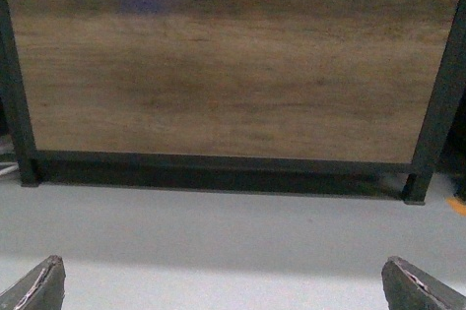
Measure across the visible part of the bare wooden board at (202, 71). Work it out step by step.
Actual size ~ 98.0 cm
Edges: (22, 71), (436, 73)
Size in the image = sqrt((436 - 22)**2 + (73 - 71)**2) = 414 px
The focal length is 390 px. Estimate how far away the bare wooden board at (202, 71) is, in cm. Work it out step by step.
Depth = focal length * actual size / size in the image = 390 * 98.0 / 414 = 92.3 cm
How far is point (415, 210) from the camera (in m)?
1.040
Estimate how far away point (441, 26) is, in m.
0.834
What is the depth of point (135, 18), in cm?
88.3
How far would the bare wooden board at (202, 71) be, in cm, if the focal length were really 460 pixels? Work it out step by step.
Depth = focal length * actual size / size in the image = 460 * 98.0 / 414 = 108.9 cm
